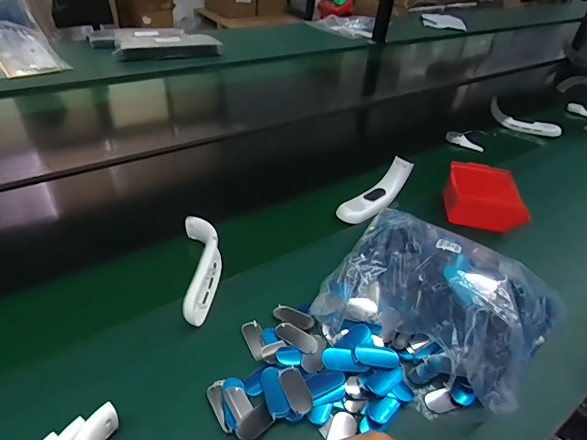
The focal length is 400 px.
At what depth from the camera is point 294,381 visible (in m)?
0.441

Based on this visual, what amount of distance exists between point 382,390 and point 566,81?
1.337m

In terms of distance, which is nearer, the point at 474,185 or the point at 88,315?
the point at 88,315

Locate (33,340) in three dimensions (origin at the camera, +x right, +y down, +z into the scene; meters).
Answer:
(-0.409, 0.191, 0.622)

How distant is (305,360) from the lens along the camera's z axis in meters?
0.471

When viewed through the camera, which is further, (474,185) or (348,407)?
(474,185)

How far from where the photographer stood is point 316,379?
0.451 m

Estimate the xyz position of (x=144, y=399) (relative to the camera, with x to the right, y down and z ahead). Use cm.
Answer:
(-16.2, 19.5, 42.8)

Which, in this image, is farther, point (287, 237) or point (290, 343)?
point (287, 237)

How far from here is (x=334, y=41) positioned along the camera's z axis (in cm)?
172.1

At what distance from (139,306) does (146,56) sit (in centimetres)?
84.0

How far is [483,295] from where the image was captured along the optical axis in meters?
0.445

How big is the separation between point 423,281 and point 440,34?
67.20 inches

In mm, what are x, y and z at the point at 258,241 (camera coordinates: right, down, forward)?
(-67, 42, 756)

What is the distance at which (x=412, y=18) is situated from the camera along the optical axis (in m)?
1.899

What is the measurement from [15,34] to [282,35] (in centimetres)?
118.0

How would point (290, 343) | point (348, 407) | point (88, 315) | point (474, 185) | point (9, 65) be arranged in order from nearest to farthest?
point (348, 407)
point (290, 343)
point (88, 315)
point (474, 185)
point (9, 65)

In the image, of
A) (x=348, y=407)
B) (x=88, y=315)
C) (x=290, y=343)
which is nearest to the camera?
(x=348, y=407)

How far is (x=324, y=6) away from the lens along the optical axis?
8.104 feet

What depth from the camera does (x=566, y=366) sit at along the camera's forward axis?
1.615ft

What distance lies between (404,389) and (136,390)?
0.997 feet

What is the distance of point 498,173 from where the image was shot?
758mm

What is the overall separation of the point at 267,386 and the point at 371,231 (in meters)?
0.287
